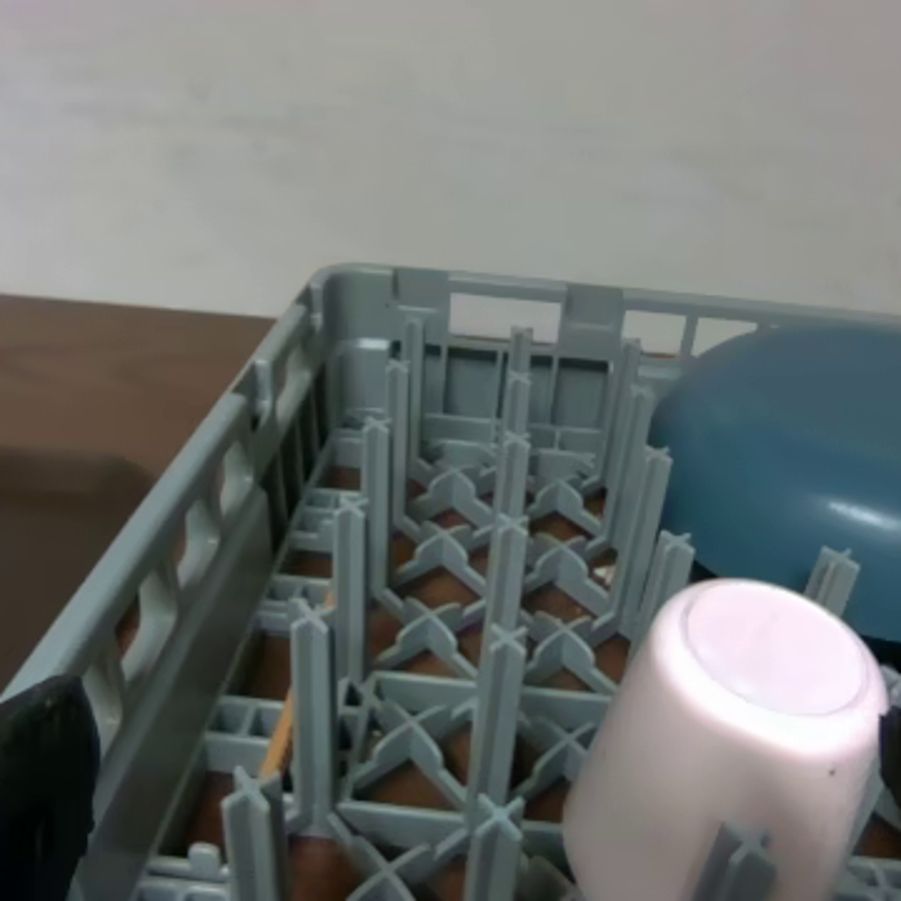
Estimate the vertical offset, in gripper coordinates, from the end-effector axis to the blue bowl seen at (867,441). down 5.6 cm
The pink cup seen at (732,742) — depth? 18.0 cm
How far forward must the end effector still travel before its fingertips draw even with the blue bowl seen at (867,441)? 21.3 cm
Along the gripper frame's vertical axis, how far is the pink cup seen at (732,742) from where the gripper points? down 6.4 cm
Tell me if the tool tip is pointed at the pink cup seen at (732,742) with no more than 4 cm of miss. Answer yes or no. no
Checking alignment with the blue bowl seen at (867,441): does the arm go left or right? right
